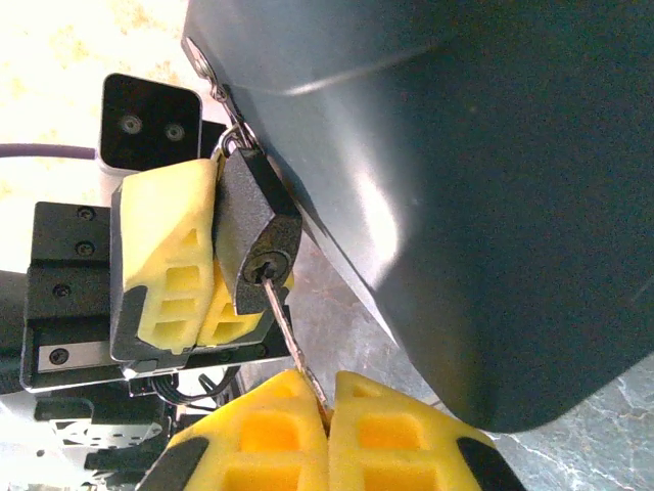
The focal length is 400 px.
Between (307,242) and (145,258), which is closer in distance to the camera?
(145,258)

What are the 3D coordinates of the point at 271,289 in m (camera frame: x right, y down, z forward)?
(-0.016, 0.013, 0.106)

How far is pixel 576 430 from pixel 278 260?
116 mm

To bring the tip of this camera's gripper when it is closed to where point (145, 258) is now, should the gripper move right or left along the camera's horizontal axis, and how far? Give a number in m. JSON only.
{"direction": "left", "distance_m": 0.048}

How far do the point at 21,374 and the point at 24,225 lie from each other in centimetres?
56.9

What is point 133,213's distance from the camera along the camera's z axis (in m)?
0.109

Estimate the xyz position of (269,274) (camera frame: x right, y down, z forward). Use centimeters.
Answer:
(-1.6, 0.9, 10.5)

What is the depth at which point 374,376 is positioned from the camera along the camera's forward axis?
0.242 meters

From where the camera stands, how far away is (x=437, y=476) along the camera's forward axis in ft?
0.189

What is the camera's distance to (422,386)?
0.203 metres

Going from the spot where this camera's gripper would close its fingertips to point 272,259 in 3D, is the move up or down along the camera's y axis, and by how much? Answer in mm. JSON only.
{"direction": "up", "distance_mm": 31}

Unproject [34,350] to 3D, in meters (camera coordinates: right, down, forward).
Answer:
(-0.104, 0.038, 0.139)

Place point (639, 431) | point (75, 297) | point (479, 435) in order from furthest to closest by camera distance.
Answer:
point (75, 297) > point (639, 431) > point (479, 435)

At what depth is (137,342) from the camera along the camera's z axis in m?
0.122

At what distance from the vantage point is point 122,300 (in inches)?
4.20

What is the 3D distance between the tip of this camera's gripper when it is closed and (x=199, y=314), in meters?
0.049

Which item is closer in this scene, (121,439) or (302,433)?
(302,433)

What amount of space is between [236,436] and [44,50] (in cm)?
66.3

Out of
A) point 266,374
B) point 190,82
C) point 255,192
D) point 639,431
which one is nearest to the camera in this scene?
point 255,192

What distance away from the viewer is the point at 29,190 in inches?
22.53

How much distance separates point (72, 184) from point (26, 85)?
0.459 feet

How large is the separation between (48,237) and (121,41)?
21.02 inches

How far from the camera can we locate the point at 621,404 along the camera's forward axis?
122 mm

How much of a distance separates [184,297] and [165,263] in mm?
13

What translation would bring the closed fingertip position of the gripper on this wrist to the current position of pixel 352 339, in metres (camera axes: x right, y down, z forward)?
(0.014, 0.031, 0.180)

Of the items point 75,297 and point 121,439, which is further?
point 121,439

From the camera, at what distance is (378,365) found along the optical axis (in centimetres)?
24.0
